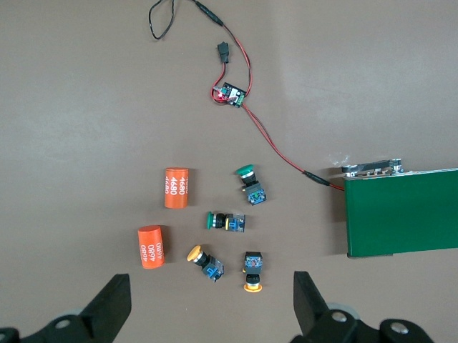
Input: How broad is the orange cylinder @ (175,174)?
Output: 44 millimeters
